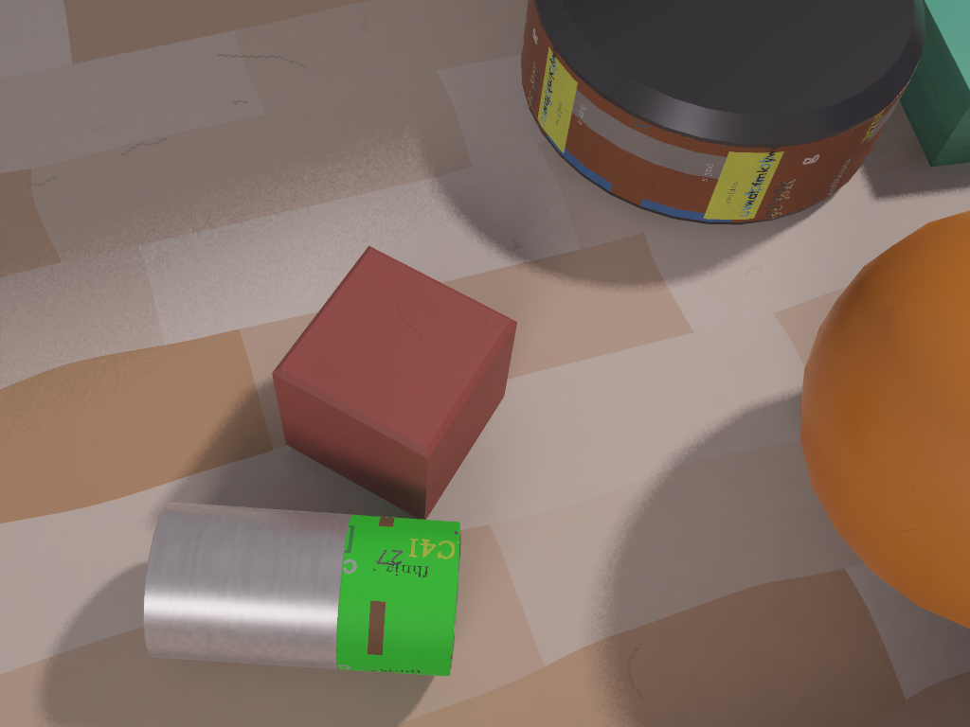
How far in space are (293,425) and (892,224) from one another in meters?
0.142

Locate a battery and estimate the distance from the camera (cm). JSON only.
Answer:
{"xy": [302, 589], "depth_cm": 18.6}

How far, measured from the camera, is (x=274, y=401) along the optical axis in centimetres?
22.9

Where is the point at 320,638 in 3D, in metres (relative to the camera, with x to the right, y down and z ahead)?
(-0.026, 0.044, 0.187)

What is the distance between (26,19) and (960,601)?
0.236 meters

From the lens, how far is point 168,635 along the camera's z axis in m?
0.186

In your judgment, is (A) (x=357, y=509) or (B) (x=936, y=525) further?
(A) (x=357, y=509)

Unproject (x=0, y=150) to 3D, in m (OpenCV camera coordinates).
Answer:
(-0.106, -0.047, 0.255)

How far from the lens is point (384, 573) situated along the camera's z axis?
0.187 meters

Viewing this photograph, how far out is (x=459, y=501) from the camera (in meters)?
0.222

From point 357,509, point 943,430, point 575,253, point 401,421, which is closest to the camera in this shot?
point 943,430

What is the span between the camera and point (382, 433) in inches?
7.66

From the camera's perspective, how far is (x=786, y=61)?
0.235 m

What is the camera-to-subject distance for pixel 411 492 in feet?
0.687

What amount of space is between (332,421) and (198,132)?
0.093 meters

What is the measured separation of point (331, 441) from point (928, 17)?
0.166m

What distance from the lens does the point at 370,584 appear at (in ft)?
0.611
